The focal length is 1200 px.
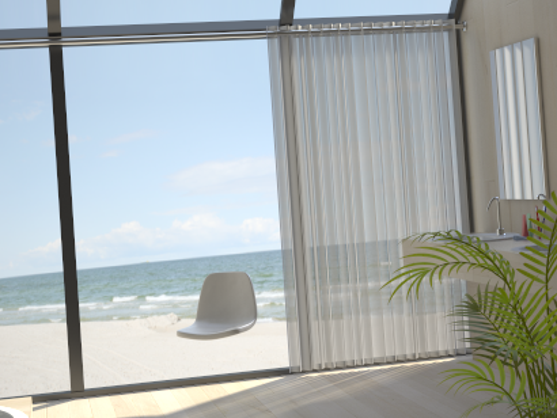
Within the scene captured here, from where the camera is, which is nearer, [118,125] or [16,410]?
[16,410]

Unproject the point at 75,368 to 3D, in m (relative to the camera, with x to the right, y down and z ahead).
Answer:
(-1.17, 0.92, 7.08)

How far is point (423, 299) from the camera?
734 centimetres

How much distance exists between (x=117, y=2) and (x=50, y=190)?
2855mm

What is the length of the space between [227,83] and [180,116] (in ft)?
2.73

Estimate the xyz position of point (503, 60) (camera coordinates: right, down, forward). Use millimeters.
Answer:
(1282, -848, 6773)

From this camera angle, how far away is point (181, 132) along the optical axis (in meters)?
17.4

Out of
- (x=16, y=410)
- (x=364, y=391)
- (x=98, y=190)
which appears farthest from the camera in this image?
(x=98, y=190)

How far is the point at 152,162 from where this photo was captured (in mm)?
17378

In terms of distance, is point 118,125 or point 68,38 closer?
point 68,38

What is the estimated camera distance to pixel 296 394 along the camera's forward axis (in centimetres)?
666

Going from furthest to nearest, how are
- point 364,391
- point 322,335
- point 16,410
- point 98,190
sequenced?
point 98,190, point 322,335, point 364,391, point 16,410

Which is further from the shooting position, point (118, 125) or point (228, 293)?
point (118, 125)

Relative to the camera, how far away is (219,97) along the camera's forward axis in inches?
686

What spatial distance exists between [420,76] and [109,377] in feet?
36.0

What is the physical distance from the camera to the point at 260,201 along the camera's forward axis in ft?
57.4

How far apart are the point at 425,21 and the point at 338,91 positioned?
2.45 ft

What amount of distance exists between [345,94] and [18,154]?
10.6 metres

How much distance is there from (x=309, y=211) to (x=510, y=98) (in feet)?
4.53

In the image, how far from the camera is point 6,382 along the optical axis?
17.0 meters

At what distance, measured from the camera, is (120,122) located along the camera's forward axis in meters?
17.3

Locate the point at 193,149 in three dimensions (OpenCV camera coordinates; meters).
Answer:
(-1.22, -0.86, 17.42)

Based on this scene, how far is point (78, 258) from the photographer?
56.5ft
